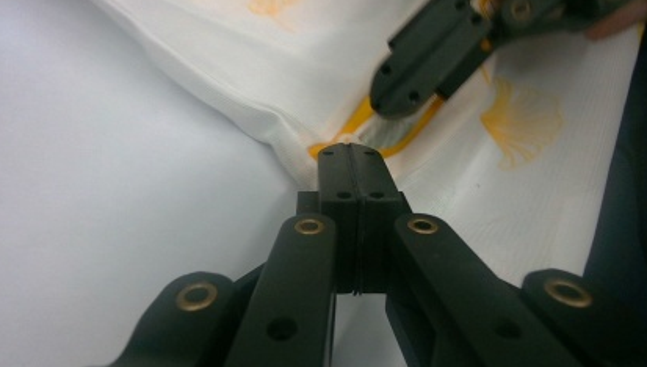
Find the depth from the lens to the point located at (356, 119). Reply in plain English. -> Seen from the camera, the point located at (356, 119) lies at a depth of 5 inches.
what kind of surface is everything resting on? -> a plain, pale surface
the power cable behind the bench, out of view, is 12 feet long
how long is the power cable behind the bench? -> 12 feet
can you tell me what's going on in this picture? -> two black robotic grippers are close together over a white sheet of material with an orange-yellow pattern.
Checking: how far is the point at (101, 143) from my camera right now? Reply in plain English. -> From the viewpoint of this photo, the point at (101, 143) is 5 inches away.
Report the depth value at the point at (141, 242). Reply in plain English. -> The point at (141, 242) sits 4 inches from the camera.
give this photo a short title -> two grippers at work
